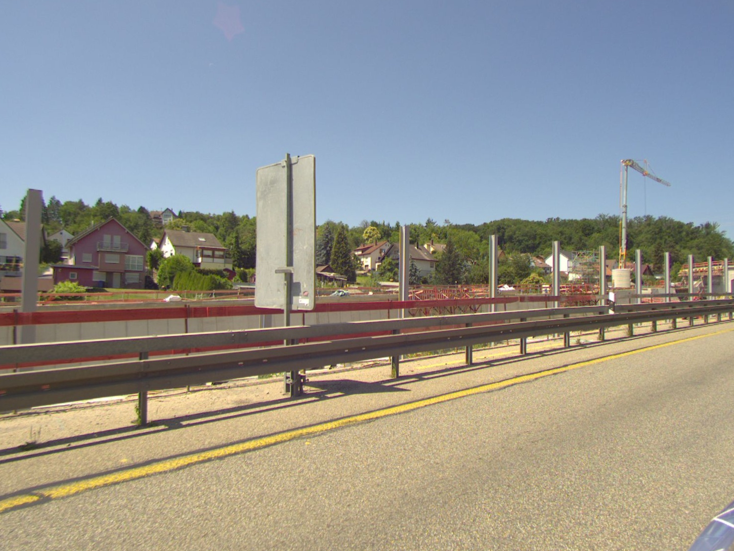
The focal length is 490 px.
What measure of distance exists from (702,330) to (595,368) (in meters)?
9.36

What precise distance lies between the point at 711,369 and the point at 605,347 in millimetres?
2649

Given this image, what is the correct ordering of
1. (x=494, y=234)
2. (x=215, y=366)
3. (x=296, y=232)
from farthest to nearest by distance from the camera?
(x=215, y=366) > (x=494, y=234) > (x=296, y=232)

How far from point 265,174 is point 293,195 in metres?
0.72

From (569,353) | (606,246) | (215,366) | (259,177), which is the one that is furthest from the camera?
(215,366)

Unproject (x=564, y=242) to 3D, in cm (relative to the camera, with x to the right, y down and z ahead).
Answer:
(870, -143, 2247)

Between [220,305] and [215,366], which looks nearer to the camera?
[220,305]

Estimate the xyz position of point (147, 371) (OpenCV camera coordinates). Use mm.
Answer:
(-13705, 5696, 29607)

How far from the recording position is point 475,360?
947cm

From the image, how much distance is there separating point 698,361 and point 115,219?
253 feet

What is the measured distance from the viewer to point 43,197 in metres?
8.59

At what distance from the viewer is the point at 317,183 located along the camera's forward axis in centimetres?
650

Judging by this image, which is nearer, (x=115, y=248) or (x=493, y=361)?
(x=493, y=361)

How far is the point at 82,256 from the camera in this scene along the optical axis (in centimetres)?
6952

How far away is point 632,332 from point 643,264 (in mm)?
16632

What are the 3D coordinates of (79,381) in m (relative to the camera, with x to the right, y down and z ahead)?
(-16.45, 5.78, 26.99)

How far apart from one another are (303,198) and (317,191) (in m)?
0.24

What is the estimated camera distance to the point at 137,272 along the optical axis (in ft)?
242

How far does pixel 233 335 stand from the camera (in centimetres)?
578

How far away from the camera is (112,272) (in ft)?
235

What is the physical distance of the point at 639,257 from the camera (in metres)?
29.1

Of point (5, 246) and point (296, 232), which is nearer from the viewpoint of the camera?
point (296, 232)

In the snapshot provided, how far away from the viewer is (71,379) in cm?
2675
